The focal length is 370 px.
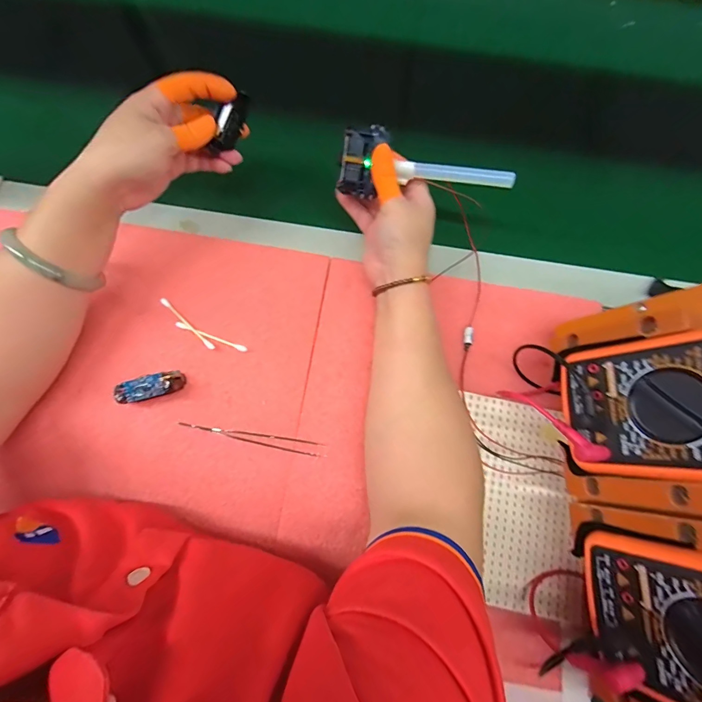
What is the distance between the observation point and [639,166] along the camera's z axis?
1.435 ft

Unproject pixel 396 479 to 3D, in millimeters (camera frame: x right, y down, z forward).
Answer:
(33, 94, 272)

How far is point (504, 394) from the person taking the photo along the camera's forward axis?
1.123ft

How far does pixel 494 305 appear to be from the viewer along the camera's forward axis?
358 mm

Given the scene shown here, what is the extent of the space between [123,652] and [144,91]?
1.164ft

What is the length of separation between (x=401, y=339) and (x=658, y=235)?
0.377m

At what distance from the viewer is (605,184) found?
0.448 metres

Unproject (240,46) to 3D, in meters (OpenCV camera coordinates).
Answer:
(-0.123, -0.340, 0.414)

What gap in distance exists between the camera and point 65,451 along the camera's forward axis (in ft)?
1.068

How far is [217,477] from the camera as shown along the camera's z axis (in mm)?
324

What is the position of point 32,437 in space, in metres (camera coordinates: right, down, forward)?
(-0.280, 0.076, 0.326)

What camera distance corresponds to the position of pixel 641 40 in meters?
0.460

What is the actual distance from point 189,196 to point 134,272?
131 millimetres

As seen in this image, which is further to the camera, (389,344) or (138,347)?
(138,347)

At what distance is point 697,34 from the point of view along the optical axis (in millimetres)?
458

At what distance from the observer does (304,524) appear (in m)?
0.316

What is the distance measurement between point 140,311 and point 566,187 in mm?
501

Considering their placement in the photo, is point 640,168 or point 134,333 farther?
point 640,168

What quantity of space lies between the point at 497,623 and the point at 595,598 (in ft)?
0.280

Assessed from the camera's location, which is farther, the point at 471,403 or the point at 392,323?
the point at 471,403

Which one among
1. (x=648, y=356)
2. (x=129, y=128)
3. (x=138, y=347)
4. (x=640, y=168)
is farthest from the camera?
(x=640, y=168)

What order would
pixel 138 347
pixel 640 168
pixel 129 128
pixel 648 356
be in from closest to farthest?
pixel 648 356
pixel 129 128
pixel 138 347
pixel 640 168
